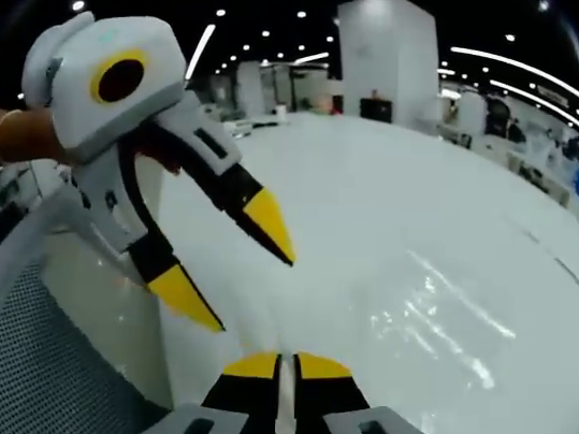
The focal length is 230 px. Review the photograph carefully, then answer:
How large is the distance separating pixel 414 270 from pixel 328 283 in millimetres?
98

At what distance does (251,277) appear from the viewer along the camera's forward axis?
22.0 centimetres

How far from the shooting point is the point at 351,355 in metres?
0.145

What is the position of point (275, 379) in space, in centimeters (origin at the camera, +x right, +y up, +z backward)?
(-0.5, -6.4, -7.3)

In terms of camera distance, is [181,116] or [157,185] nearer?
[181,116]

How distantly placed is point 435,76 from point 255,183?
2.670 metres

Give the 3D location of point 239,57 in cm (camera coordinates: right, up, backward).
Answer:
(-97.9, 325.3, -367.5)

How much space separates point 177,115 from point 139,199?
55 millimetres

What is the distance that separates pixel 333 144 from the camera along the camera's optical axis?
0.642 metres

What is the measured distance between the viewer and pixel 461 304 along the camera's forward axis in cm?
16.8

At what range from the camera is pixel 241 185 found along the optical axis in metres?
0.131

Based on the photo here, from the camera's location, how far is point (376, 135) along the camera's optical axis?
2.537 feet

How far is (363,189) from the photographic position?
0.380 m

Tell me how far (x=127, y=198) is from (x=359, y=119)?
125.6cm

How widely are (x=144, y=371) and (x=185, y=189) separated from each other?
1.184ft

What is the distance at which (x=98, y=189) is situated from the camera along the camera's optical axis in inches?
3.47

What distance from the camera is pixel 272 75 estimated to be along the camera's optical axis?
399.4cm

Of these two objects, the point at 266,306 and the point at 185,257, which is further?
the point at 185,257

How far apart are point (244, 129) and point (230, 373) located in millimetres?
934

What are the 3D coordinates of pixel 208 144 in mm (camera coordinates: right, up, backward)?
(-48, 44, -125)

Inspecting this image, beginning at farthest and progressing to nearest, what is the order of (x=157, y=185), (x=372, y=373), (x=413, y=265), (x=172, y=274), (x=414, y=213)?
(x=157, y=185)
(x=414, y=213)
(x=413, y=265)
(x=372, y=373)
(x=172, y=274)

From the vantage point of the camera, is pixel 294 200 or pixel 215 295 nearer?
pixel 215 295

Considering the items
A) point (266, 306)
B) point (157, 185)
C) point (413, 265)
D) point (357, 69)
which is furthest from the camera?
point (357, 69)
